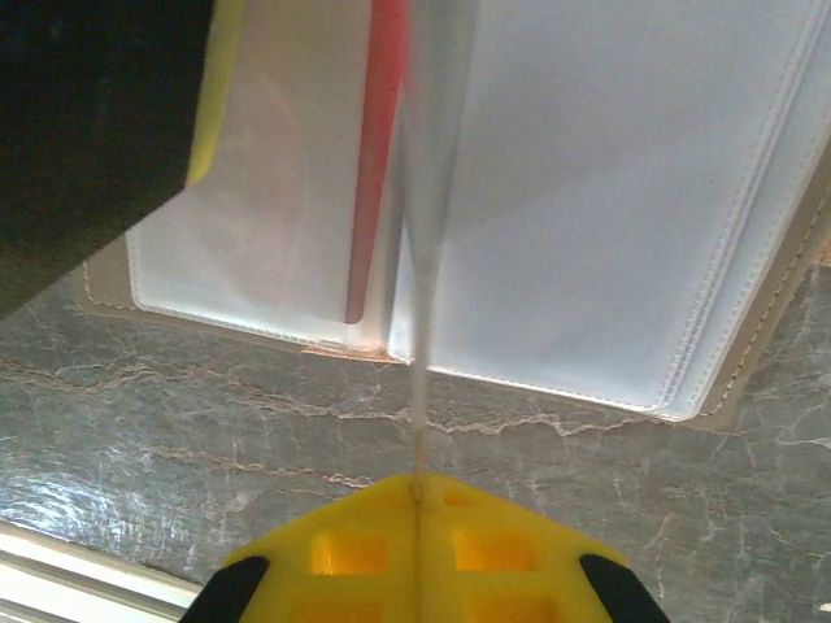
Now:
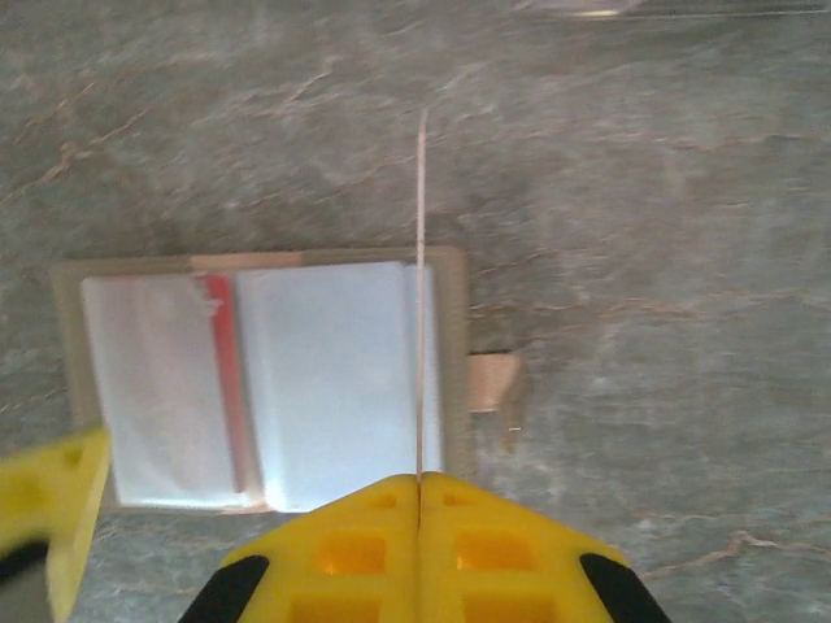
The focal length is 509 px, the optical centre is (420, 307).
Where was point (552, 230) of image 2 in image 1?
out of view
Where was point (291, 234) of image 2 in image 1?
out of view
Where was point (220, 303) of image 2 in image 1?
out of view
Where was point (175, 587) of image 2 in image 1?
[234, 460]
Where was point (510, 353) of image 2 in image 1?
out of view
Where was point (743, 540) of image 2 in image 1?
out of view
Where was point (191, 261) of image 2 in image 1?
out of view
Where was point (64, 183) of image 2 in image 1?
out of view
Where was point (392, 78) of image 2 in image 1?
out of view
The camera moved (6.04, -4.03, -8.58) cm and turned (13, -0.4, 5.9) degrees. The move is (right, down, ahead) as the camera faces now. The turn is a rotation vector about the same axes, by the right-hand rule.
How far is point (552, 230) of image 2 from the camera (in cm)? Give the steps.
In image 1: out of view, so can't triangulate
Depth by eye ≈ 17.3 cm
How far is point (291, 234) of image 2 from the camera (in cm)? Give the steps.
In image 1: out of view, so can't triangulate
Depth by eye ≈ 18.5 cm
